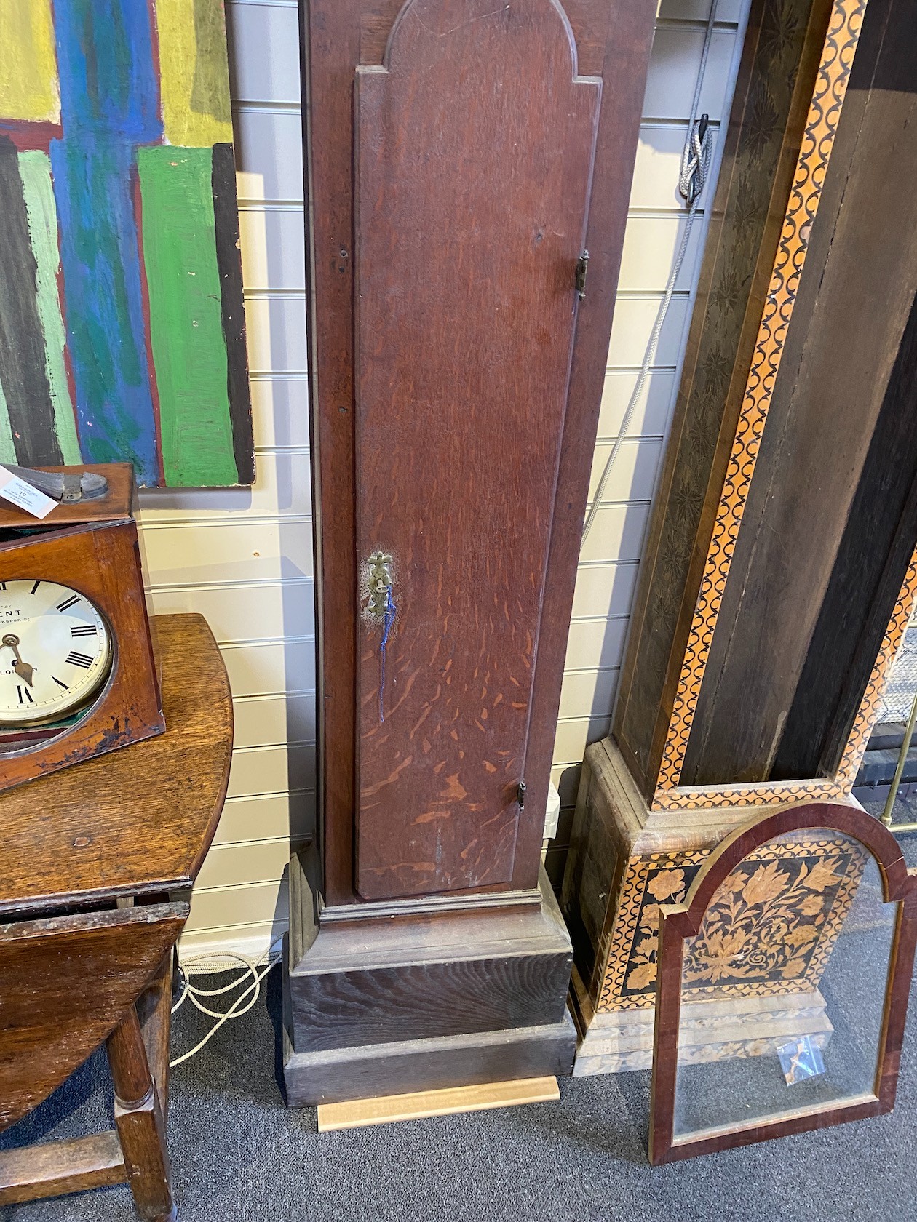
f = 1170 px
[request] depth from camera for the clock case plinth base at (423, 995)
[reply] About 1.92m.
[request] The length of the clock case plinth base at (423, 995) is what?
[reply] Somewhere around 0.47m.
